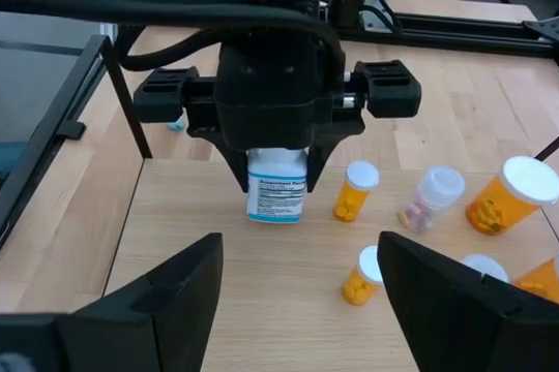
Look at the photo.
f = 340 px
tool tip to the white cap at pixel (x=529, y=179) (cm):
25.5
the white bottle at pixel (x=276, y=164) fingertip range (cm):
15.0
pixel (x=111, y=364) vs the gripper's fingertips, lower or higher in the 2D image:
lower
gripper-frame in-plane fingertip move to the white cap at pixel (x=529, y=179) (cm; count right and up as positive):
19.9, -3.1
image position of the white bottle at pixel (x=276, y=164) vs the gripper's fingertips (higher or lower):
higher
